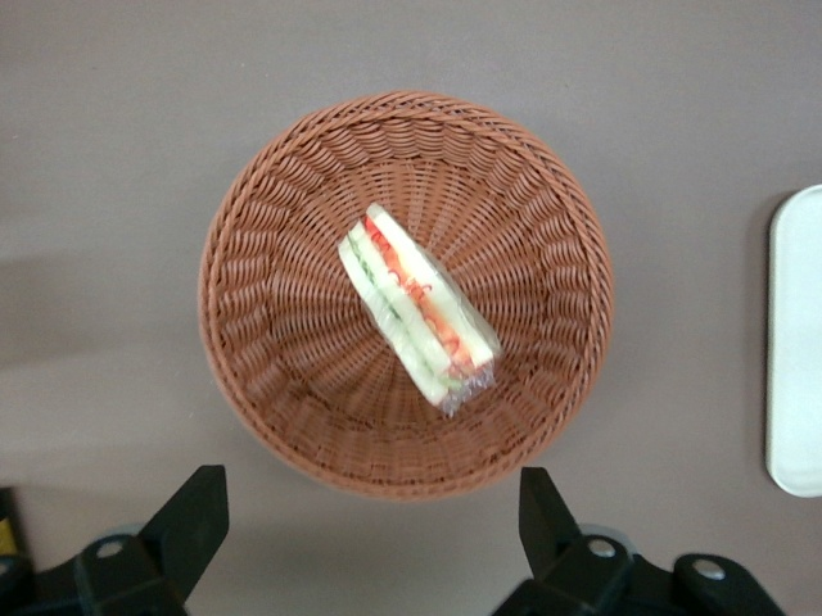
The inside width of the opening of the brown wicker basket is 27 centimeters.
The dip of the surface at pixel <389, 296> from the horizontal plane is 43 degrees.
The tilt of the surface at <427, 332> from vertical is 49 degrees.
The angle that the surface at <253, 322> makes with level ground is 61 degrees.
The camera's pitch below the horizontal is 79 degrees.
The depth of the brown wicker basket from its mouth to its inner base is 5 centimeters.
